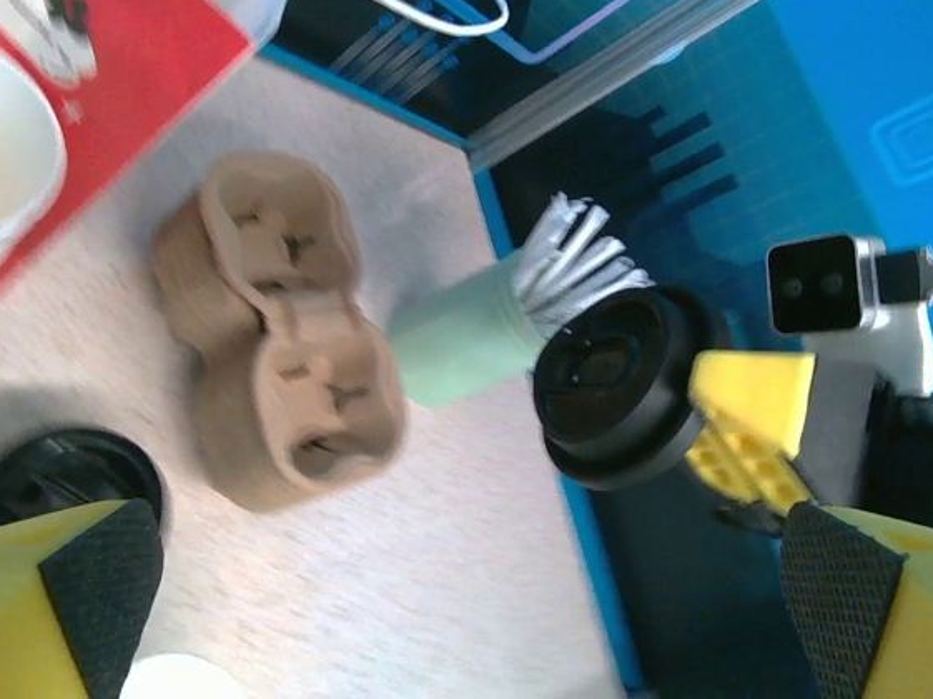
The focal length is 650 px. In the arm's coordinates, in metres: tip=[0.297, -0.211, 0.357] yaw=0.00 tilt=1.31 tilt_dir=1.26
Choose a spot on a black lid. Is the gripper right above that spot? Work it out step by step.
Black lid: pixel (619, 385)
Where the gripper would land: left of the image
Offset right in the image: about 0.119 m
Offset up in the image: about 0.095 m
Image right, in the arm's axes = (cos(yaw), sin(yaw)) = (cos(0.00), sin(0.00)) = (1.000, 0.000)
Image up, in the arm's axes = (-sin(yaw), cos(yaw)) = (0.000, 1.000)
Move = offset right * image right + offset up * image up = 0.119 * (1.000, 0.000) + 0.095 * (0.000, 1.000) = (0.119, 0.095) m
Goal = tip + move = (0.297, -0.211) + (0.119, 0.095) = (0.416, -0.116) m
Distance to move = sqrt(0.119^2 + 0.095^2) = 0.152 m
Lined up (within 0.02 m)? 0.152 >= 0.02, so no
